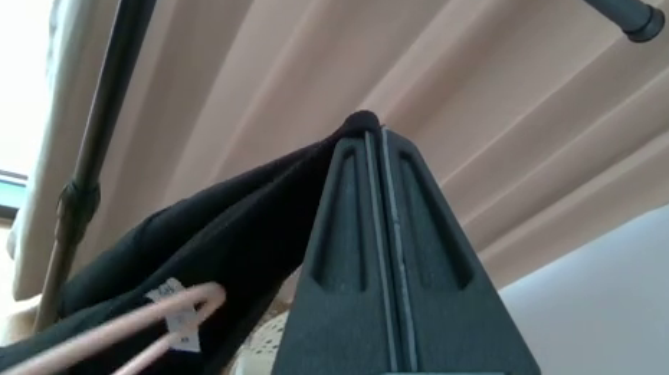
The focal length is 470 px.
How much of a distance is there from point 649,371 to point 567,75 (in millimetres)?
630

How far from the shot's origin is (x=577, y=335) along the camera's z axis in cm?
98.9

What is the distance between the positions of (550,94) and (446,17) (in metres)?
0.200

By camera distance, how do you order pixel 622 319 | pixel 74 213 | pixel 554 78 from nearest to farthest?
pixel 74 213 → pixel 554 78 → pixel 622 319

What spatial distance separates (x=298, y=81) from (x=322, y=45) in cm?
6.6

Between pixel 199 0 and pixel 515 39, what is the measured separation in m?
0.367

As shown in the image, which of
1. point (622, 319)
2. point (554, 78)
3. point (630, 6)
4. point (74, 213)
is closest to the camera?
point (630, 6)

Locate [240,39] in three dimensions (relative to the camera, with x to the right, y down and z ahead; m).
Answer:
(-0.111, -0.178, 0.547)

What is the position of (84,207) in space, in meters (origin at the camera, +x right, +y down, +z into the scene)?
(-0.225, 0.018, 0.419)

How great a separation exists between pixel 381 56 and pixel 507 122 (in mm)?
224

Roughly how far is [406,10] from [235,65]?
8.74 inches

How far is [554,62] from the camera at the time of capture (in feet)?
1.870

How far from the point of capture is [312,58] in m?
0.577

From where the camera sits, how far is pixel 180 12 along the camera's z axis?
502 millimetres

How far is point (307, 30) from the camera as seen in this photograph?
21.31 inches

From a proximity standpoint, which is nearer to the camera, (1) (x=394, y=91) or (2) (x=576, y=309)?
(1) (x=394, y=91)

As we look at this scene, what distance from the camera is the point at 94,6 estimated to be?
46.1 centimetres

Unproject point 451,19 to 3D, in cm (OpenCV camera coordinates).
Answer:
(13.5, -19.5, 52.6)

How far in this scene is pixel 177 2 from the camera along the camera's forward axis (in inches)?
19.34

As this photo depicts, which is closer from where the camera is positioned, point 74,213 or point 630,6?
point 630,6

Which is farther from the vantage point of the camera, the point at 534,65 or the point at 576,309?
the point at 576,309

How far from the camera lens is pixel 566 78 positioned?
59.2cm

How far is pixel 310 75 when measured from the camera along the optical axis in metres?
0.600
